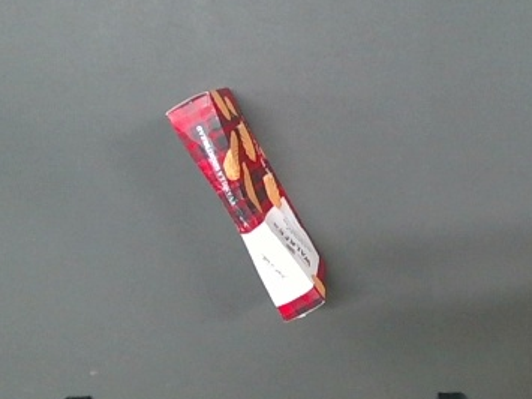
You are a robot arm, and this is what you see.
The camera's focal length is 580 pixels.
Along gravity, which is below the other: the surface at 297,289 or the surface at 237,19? surface at 237,19
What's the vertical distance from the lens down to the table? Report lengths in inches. 23.1
